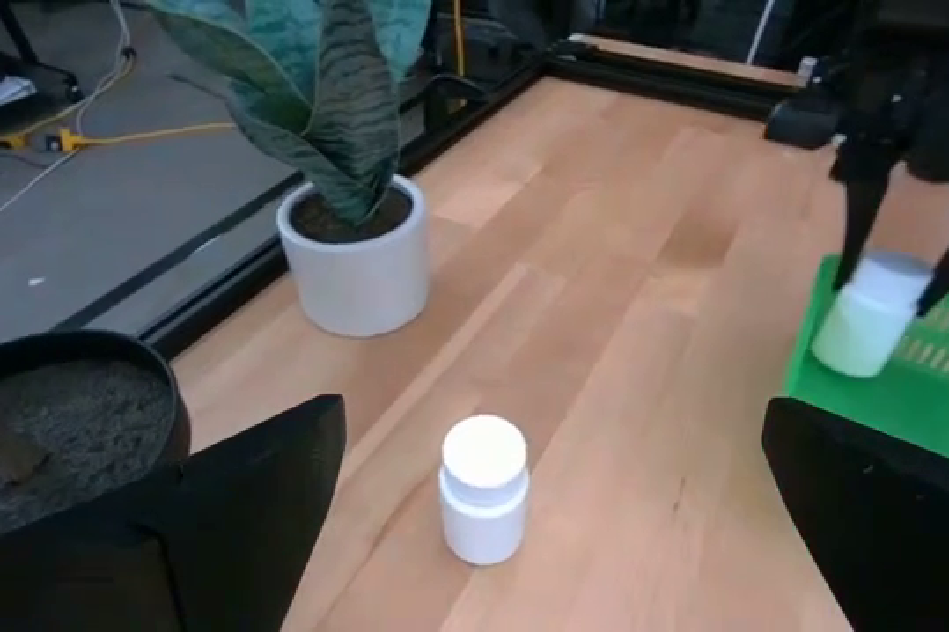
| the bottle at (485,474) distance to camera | 23.6 cm |
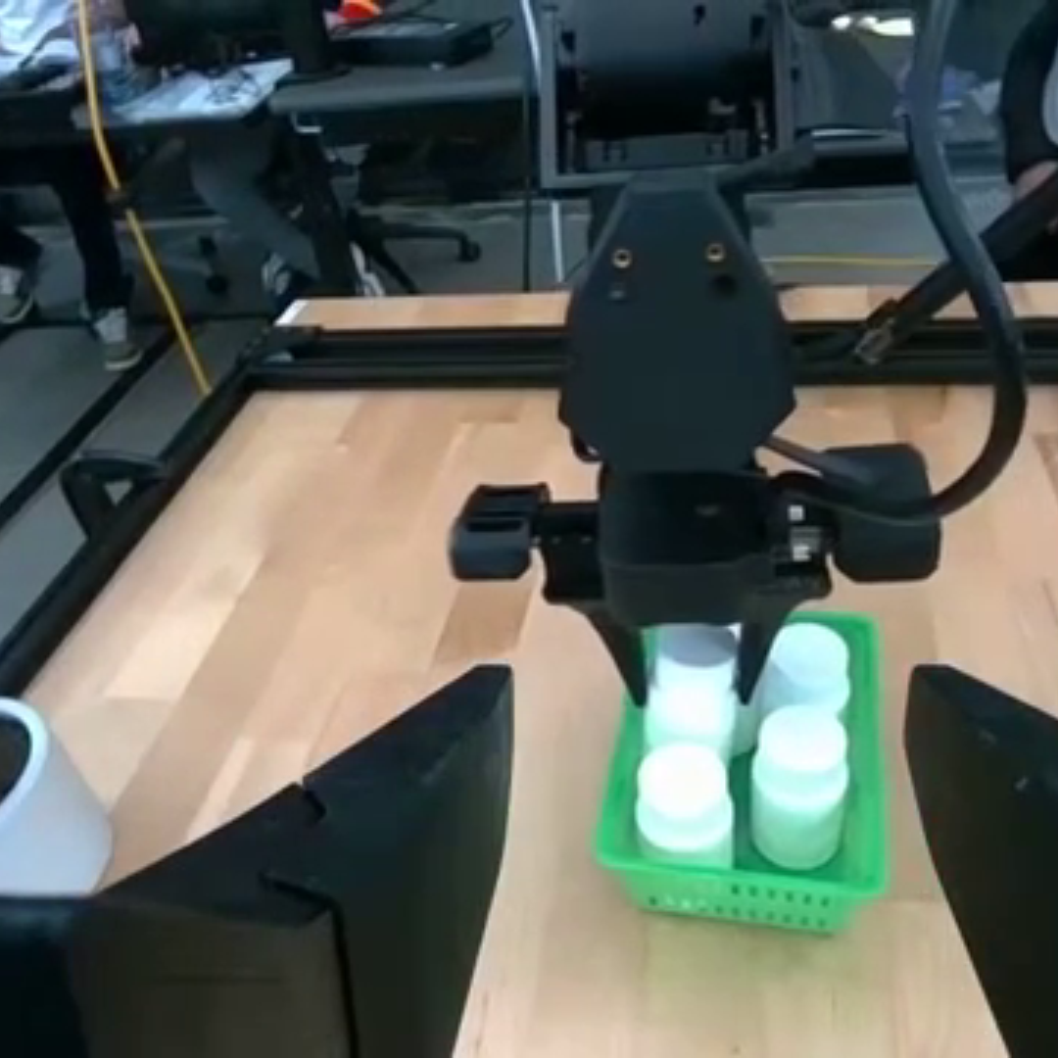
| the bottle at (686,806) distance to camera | 37.2 cm |
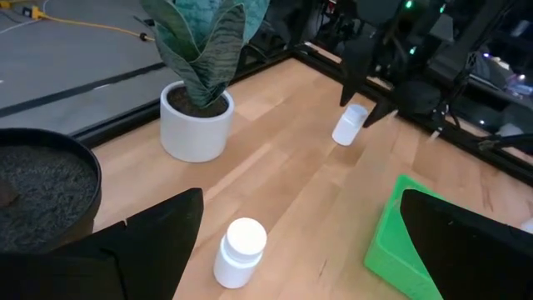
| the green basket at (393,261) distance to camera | 30.3 cm |
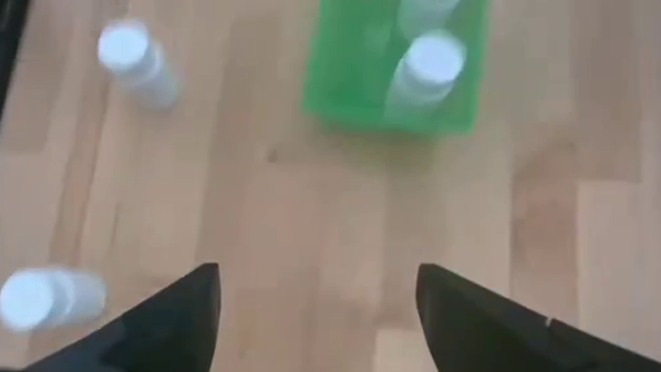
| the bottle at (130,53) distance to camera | 28.7 cm |
